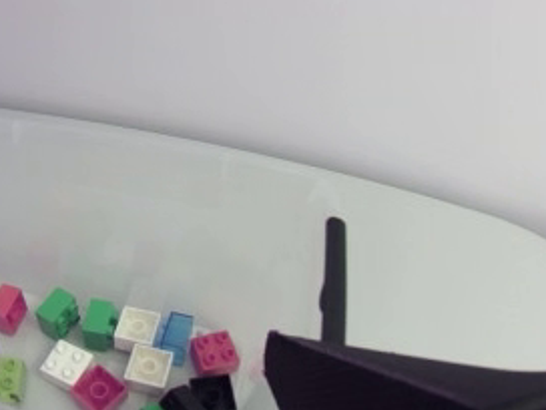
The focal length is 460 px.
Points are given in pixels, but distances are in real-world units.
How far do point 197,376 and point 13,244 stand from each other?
0.609 feet

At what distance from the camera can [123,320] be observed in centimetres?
34.6

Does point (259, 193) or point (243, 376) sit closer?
point (259, 193)

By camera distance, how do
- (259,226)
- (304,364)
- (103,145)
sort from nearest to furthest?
(304,364), (103,145), (259,226)

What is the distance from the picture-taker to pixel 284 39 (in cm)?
48.5

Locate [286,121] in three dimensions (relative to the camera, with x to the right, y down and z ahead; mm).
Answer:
(18, -101, 556)

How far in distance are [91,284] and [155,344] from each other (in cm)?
7.3

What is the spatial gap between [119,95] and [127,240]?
30.0 cm

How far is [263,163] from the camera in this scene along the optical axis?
0.914 ft

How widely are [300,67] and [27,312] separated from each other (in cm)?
38.5

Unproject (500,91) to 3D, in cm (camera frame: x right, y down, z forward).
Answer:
(28.2, -13.2, 49.0)

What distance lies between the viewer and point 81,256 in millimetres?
328

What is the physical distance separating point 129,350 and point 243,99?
1.064ft

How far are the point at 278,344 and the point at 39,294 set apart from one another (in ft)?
1.093

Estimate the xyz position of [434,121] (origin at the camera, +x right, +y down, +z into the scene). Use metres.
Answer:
(0.202, -0.100, 0.531)

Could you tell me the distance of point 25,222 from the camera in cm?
30.9

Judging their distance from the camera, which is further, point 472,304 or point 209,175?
point 472,304

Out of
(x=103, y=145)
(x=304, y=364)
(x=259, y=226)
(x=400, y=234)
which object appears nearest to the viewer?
(x=304, y=364)

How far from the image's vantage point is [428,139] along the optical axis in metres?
0.548

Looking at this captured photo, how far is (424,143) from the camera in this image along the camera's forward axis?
55.1 cm

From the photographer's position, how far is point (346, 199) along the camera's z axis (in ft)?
1.783

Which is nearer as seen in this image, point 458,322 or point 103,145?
point 103,145

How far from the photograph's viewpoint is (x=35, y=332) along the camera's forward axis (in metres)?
0.342
